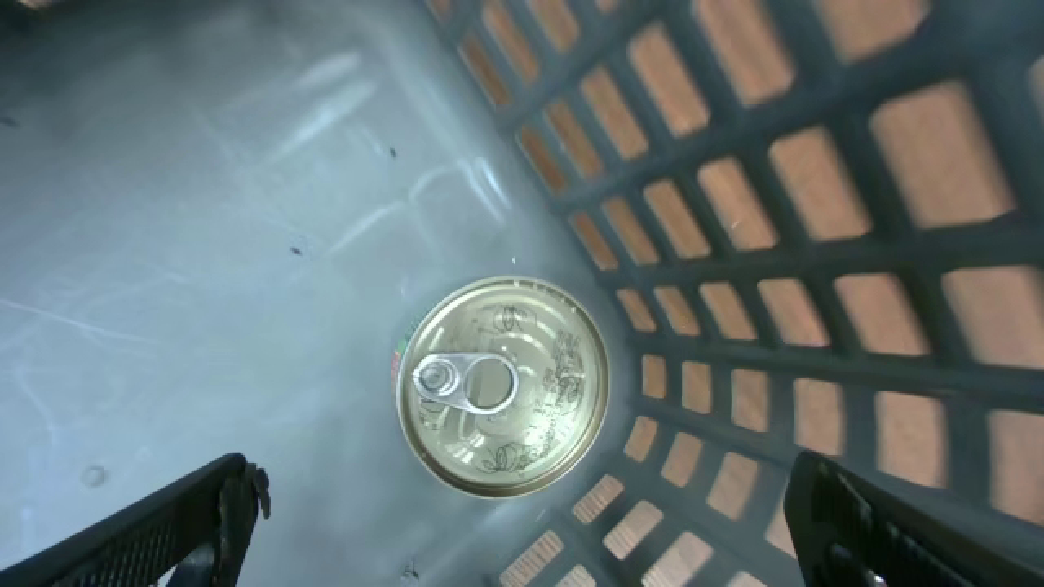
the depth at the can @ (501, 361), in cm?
I'd estimate 21.1 cm.

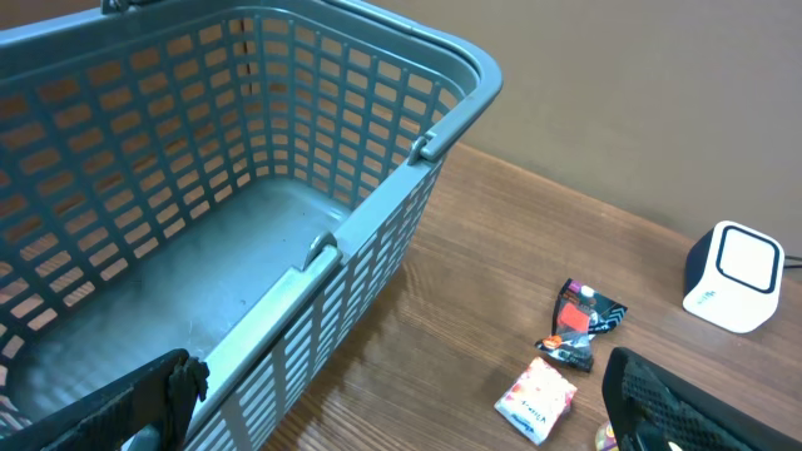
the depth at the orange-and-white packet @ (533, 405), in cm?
I'd estimate 40.3 cm.

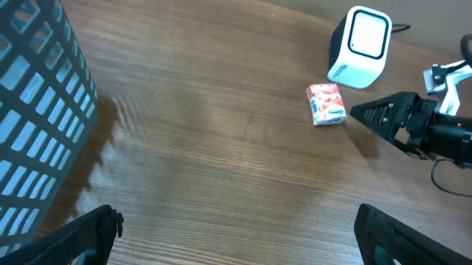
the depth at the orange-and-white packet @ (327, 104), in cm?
I'd estimate 41.1 cm.

